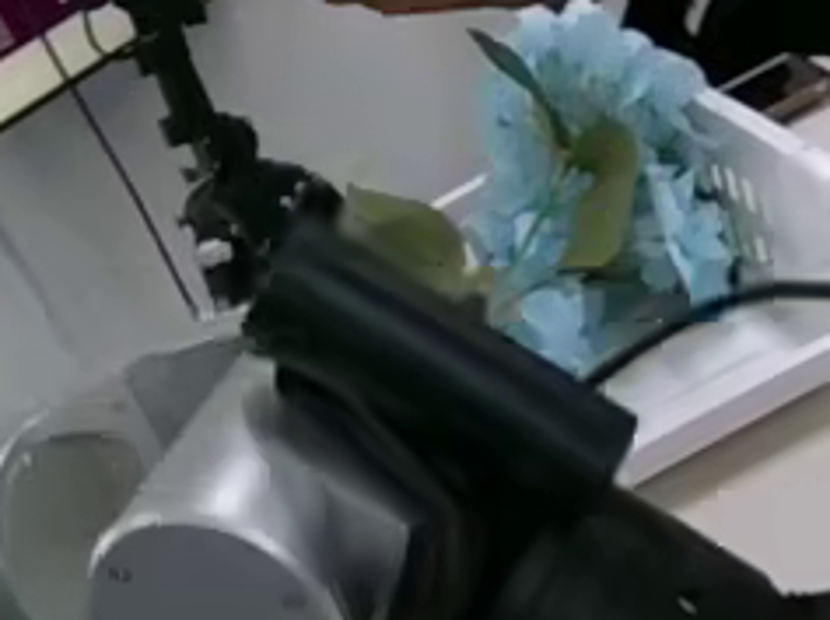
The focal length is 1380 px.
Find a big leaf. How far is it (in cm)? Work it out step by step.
Position in the image: (604, 222)
Edge pixels: (598, 269), (608, 119)
Span in pixels = √((608 - 598)² + (269 - 119)²) = 150 px
Actual span ≈ 9.2 cm
Depth = focal length · actual span / span in pixels = 1380 · 9.2 / 150 = 84.6 cm
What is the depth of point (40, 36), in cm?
206.2
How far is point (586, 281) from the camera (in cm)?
88.4
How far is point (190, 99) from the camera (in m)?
1.142
